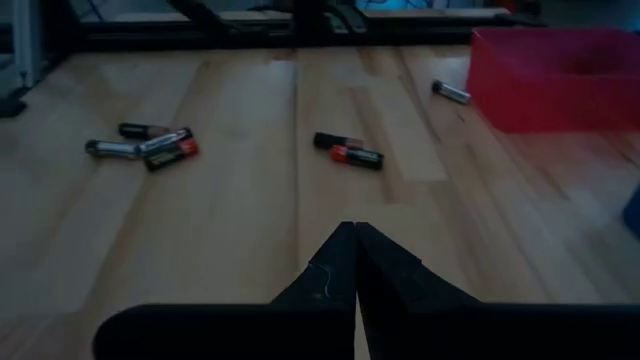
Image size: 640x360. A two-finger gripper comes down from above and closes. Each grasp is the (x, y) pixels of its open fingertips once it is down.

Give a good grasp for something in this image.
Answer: [[307, 143], [389, 165]]

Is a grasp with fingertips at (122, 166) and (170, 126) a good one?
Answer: Yes

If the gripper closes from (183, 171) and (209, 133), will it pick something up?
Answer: No

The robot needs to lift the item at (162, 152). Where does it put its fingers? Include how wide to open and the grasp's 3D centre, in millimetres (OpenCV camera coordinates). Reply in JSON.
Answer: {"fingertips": [[121, 176], [178, 122]], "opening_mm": 88, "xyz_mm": [-167, -34, 314]}

